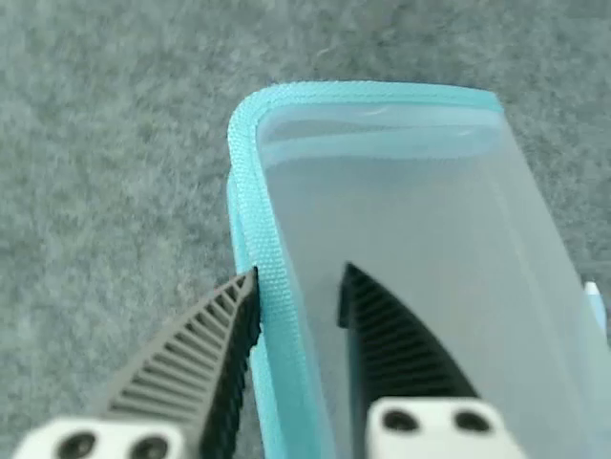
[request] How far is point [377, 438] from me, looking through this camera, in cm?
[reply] 7.0
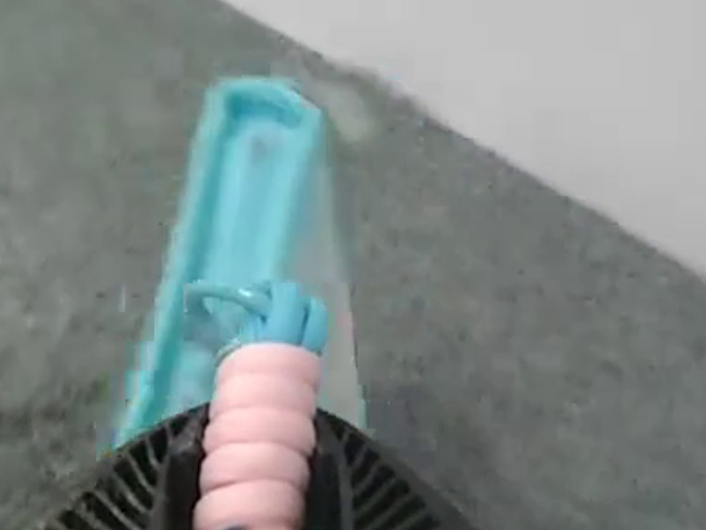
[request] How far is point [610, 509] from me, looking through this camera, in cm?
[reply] 38.1
